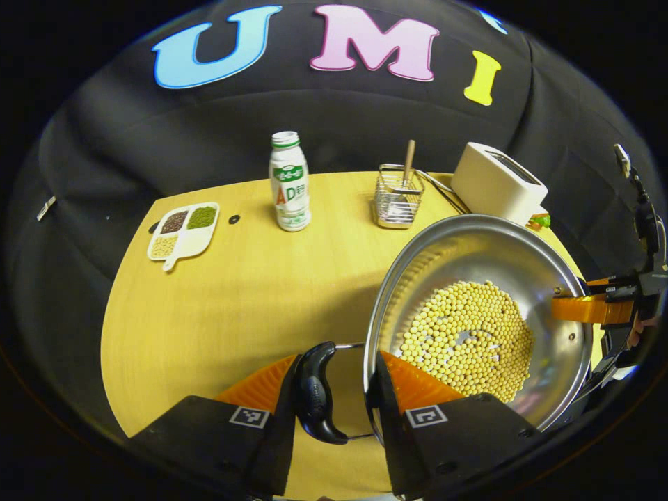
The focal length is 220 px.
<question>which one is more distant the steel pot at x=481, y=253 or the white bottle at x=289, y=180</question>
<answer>The white bottle, it's more distant.</answer>
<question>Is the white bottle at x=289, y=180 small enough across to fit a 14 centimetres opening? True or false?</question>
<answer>True</answer>
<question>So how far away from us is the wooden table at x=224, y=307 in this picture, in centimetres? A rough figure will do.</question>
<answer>The depth is 30 centimetres.</answer>
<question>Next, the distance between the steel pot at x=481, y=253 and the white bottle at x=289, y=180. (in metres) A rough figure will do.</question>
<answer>It comes to 0.28 metres.</answer>
